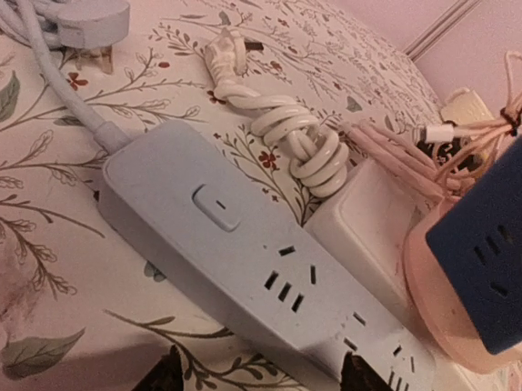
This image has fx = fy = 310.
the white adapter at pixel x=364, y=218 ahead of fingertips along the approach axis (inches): 3
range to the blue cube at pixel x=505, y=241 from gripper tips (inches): 4
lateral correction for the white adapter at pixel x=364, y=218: right
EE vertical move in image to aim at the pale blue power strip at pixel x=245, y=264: up
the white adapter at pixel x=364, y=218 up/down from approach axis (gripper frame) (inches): 1 up
